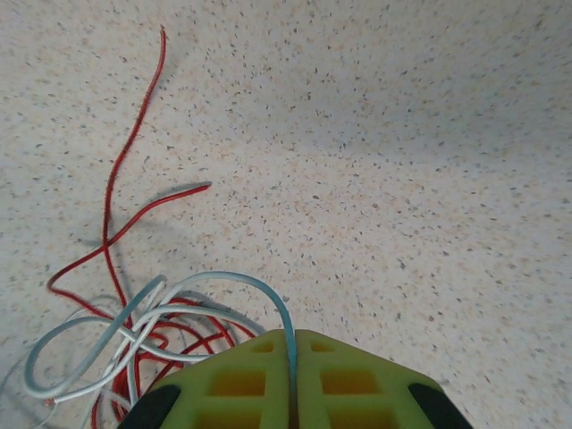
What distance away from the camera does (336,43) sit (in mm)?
250

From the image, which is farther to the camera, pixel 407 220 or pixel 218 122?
pixel 218 122

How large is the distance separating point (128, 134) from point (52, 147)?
0.195 feet

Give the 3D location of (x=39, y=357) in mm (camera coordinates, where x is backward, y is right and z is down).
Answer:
(-236, -169, 95)

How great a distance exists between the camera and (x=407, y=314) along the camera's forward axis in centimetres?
22.0

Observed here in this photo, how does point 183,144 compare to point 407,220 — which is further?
point 183,144

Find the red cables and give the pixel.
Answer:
(108, 197)

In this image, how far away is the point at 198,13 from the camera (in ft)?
0.863

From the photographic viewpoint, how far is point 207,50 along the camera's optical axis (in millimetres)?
258

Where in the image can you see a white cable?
(223, 275)

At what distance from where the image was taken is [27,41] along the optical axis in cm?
27.3

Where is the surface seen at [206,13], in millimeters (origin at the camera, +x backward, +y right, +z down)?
(-263, -62, -155)

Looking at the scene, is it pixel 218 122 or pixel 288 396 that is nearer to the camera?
pixel 288 396

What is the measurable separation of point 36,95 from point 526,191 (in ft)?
1.174

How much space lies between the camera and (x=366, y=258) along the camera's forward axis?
227 millimetres

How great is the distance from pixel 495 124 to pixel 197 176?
20.5 centimetres

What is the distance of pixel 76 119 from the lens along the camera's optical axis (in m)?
0.259

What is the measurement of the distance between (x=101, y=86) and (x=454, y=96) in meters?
0.256

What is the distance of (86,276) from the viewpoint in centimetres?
24.1
